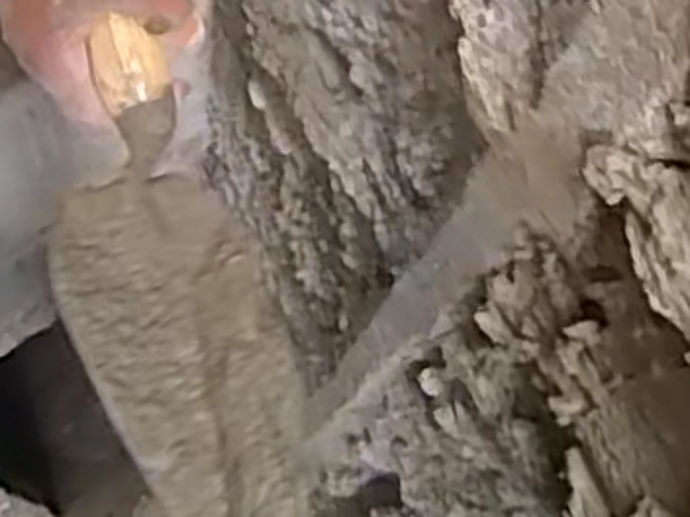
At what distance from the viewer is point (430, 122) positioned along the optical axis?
0.597 m

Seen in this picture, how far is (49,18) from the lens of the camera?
0.430 meters

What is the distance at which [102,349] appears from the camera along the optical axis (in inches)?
18.06

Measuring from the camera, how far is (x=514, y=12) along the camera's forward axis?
45.7 cm

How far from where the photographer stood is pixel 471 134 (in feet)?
1.726

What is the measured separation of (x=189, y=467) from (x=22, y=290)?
864mm

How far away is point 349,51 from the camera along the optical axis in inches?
26.14

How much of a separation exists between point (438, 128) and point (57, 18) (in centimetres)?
22.5

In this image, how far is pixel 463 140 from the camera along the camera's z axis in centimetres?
54.4

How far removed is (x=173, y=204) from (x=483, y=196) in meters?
0.141

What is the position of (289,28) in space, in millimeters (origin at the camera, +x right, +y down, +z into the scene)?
(-36, -148, 728)

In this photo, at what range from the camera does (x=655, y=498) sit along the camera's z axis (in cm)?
54.2

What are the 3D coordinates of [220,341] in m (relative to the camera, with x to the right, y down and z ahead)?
(-0.052, 0.034, 0.473)

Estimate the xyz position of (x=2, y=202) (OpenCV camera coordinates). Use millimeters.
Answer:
(-281, -45, 913)

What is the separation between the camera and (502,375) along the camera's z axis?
25.43 inches
